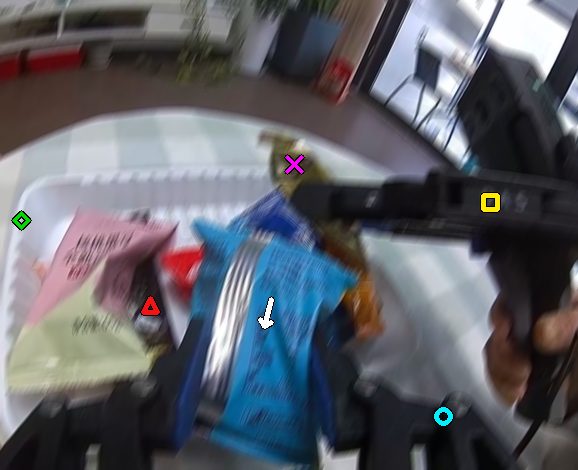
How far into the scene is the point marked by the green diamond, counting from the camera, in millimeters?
approx. 158 mm

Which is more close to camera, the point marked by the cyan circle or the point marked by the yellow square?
the point marked by the cyan circle

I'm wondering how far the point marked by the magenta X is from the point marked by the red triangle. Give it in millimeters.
approx. 118 mm

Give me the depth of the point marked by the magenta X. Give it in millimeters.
approx. 144 mm

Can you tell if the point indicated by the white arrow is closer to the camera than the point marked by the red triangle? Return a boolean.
true

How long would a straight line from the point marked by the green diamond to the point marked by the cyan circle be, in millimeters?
approx. 250 mm

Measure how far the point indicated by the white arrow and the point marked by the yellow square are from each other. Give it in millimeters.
approx. 90 mm

